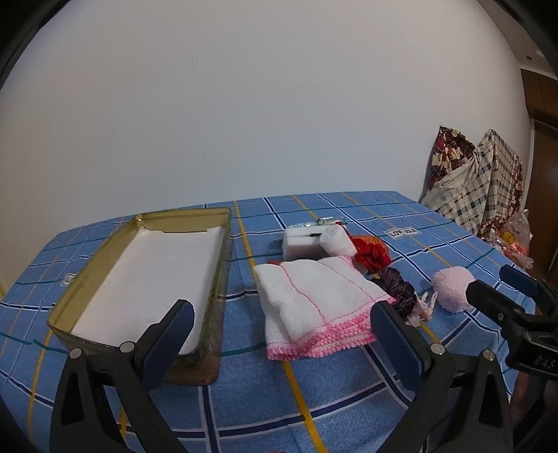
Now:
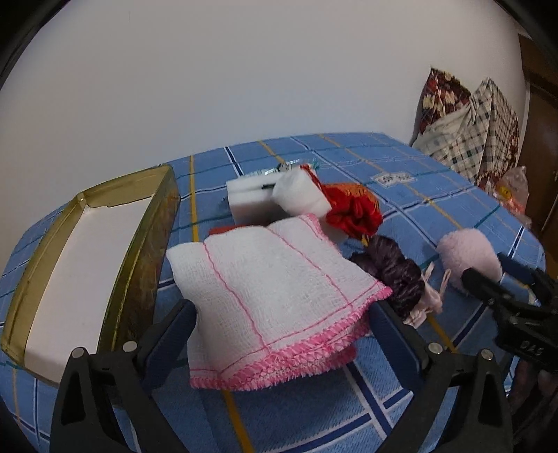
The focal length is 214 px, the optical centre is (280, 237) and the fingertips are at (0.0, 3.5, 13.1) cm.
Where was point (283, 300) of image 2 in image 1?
[336, 299]
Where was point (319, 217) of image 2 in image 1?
[351, 257]
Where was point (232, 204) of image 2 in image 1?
[288, 245]
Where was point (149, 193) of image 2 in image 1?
[204, 228]
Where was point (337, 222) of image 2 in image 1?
[361, 260]
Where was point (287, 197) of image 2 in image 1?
[332, 243]
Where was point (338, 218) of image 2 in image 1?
[362, 258]
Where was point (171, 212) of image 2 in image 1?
[229, 246]
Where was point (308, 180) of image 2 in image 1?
[344, 232]
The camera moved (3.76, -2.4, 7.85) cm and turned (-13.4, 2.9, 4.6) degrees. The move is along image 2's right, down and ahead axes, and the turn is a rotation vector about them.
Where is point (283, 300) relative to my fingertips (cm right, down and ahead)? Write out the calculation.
Same point in image 1: (336, 299)
Lens distortion: small
With the camera's turn undone = (336, 299) rotated by (13.4, -2.9, -4.6) degrees = (325, 243)
Parallax in y = 243 - 300 = -57 px
Pixels from centre = 243 - 237 = 6 px
Depth = (focal length * move down - pixels from centre * move ahead) / parallax = (214 * (-2.4) - 6 * 7.85) / (-57) = (-513.6 - 47.1) / (-57) = -560.7 / (-57) = 9.8 cm
Right of the camera = (x - centre x) * depth / focal length = (283 - 280) * 9.8 / 214 = 0.1 cm
Down from the camera = (y - centre y) * depth / focal length = (300 - 237) * 9.8 / 214 = 2.9 cm
From the fingertips = (right, down, depth) - fingertips = (0.1, 2.9, 9.8) - (0.0, 3.5, 13.1) = (0.1, -0.6, -3.3) cm
If I closed now, would that point be between the fingertips? maybe
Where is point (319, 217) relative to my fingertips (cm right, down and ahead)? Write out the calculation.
Same point in image 1: (351, 257)
Lens distortion: too large to triangulate
Depth by eye ≈ 16.5 cm
Right of the camera = (x - centre x) * depth / focal length = (319 - 280) * 16.5 / 214 = 3.0 cm
Down from the camera = (y - centre y) * depth / focal length = (217 - 237) * 16.5 / 214 = -1.5 cm
From the fingertips = (right, down, depth) - fingertips = (3.0, -1.5, 16.5) - (0.0, 3.5, 13.1) = (3.0, -5.0, 3.4) cm
If I closed now, would that point be between the fingertips? no
